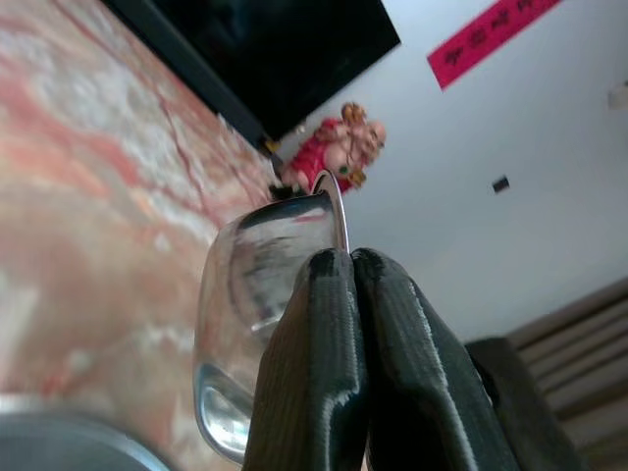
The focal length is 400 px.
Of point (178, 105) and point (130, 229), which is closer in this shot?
point (130, 229)

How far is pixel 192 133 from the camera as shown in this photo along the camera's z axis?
576 mm

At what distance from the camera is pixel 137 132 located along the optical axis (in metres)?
0.425

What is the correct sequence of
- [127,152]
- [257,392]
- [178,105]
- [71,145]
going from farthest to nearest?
[178,105] > [127,152] > [71,145] > [257,392]

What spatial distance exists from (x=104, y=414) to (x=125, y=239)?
13.8cm

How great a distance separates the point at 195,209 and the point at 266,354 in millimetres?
394

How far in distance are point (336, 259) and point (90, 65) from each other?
469mm

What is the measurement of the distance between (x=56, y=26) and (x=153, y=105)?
12.7cm

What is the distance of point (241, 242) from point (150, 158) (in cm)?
31.4

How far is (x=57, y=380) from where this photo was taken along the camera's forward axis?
0.193m

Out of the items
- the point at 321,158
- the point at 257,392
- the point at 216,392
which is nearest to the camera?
the point at 257,392

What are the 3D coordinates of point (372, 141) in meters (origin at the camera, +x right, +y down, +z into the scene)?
(0.238, -0.392, 1.639)

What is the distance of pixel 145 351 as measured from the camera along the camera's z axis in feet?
0.828

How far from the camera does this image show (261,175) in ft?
2.591

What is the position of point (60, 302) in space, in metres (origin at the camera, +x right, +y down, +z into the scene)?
(-0.143, 0.038, 0.220)

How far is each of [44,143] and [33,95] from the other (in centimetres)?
5.7

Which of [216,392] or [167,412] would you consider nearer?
[216,392]

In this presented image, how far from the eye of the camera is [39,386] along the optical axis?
0.184 metres

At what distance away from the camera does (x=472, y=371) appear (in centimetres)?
6.1

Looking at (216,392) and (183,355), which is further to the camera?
(183,355)

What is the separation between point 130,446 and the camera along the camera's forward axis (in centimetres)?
15.9

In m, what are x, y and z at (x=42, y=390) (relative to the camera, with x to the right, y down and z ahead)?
(-0.128, 0.073, 0.184)

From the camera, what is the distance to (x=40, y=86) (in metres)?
0.327
